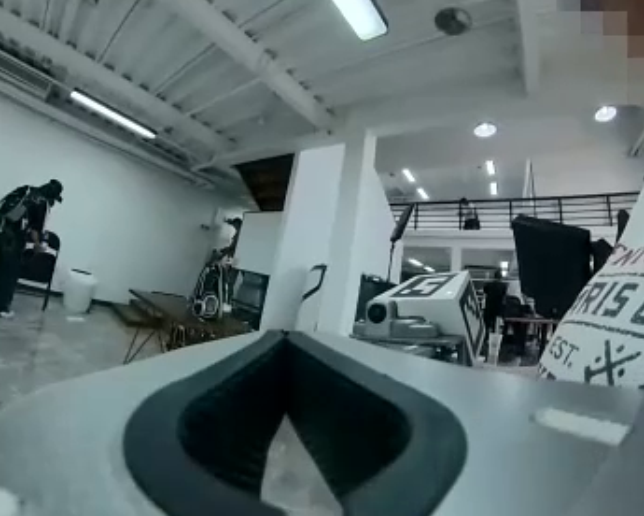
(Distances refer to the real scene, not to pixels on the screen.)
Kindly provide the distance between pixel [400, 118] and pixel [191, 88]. 7.3 feet
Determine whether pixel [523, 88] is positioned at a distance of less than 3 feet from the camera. no
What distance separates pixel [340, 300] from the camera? 7.7 feet
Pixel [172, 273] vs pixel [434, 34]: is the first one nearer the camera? no
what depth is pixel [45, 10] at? 3.8 feet
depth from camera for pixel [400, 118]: 7.5 feet
